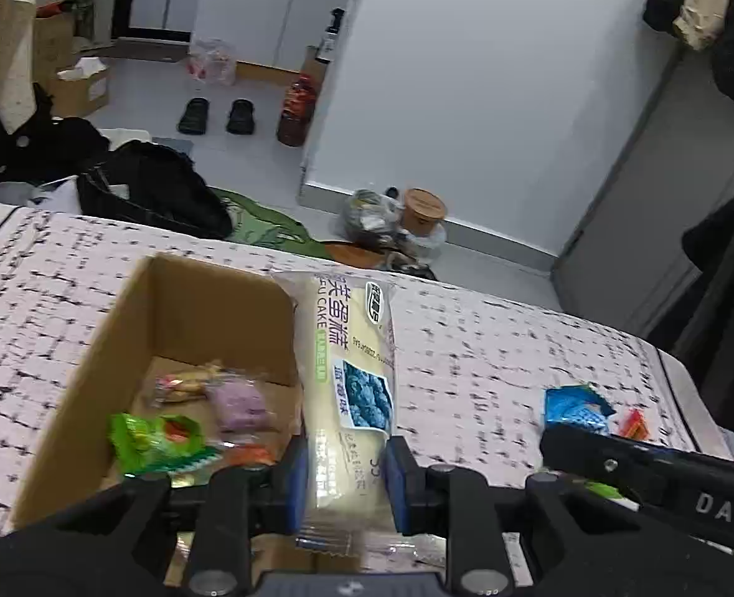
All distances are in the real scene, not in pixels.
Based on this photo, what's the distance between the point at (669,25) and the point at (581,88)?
Around 362 millimetres, point to point.
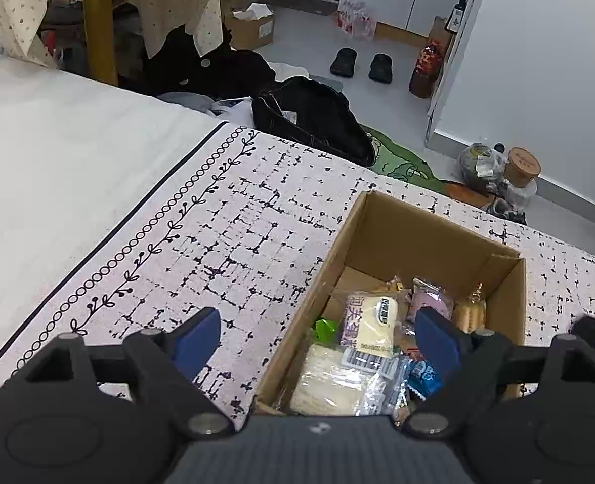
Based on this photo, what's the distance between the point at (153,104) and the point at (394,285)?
Around 439 millimetres, point to point.
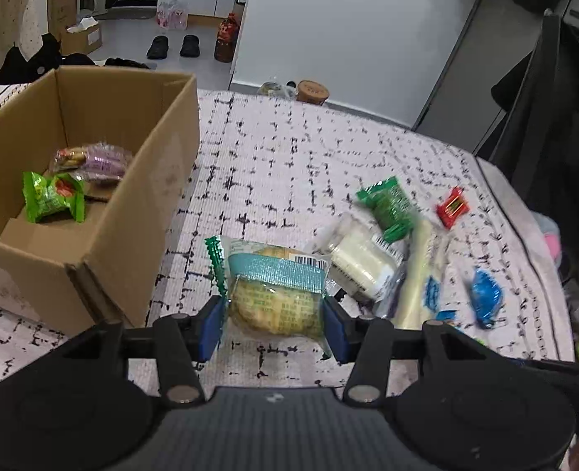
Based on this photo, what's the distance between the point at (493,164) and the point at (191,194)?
Around 485 millimetres, point to point.
